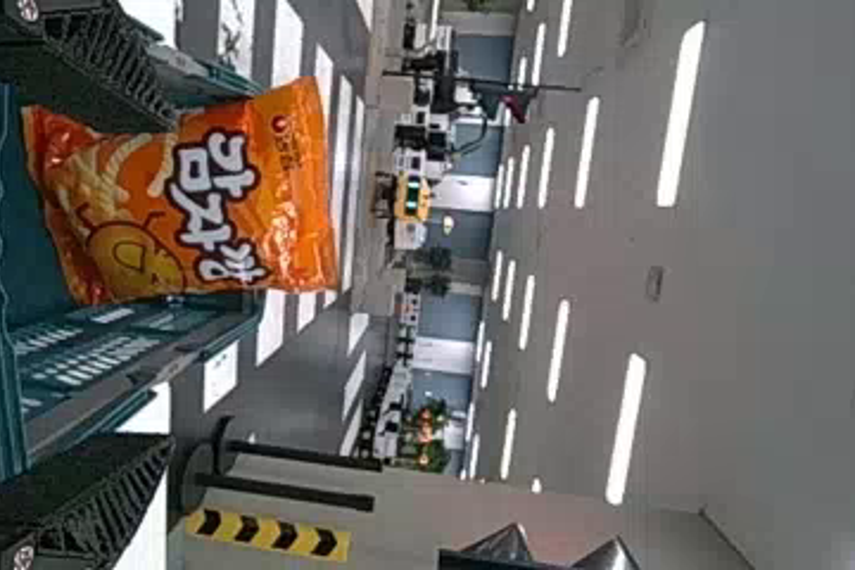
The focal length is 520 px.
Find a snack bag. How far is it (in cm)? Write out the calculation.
Location: (186, 210)
Opposite edges: (46, 212), (325, 183)
Span in pixels = sqrt((325 - 46)^2 + (212 - 183)^2) = 281 px
Physical span ≈ 21.6 cm
Depth = focal length * physical span / span in pixels = 520 * 21.6 / 281 = 40.0 cm
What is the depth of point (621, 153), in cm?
486.1
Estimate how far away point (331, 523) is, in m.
2.504
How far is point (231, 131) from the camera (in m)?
0.373
